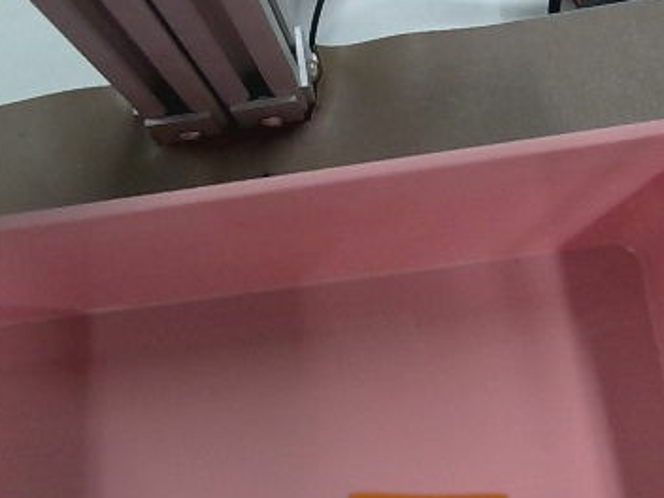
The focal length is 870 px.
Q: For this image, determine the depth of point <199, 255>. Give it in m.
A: approximately 0.285m
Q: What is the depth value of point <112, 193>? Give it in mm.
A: approximately 352mm
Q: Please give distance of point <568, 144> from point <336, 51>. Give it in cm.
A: approximately 14.5cm
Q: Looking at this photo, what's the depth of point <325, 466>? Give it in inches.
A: approximately 12.4in
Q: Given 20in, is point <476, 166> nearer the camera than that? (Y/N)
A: Y
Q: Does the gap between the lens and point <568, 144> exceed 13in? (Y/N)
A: N
